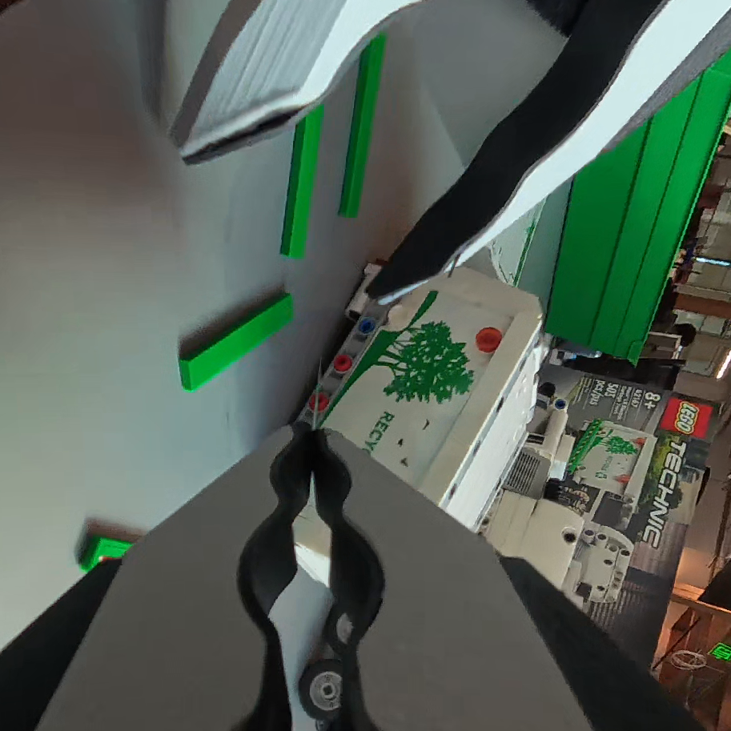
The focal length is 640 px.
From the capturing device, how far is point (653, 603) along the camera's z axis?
0.550m

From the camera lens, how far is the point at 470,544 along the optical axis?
0.317 ft

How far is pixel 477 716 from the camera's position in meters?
0.066

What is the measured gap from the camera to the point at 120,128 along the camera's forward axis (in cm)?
12.4

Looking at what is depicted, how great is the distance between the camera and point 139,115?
0.128 meters

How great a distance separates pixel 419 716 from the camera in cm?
6.6

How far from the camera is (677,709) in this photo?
68 mm

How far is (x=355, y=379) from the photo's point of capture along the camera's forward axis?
0.214 metres

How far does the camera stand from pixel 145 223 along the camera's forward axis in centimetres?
13.3
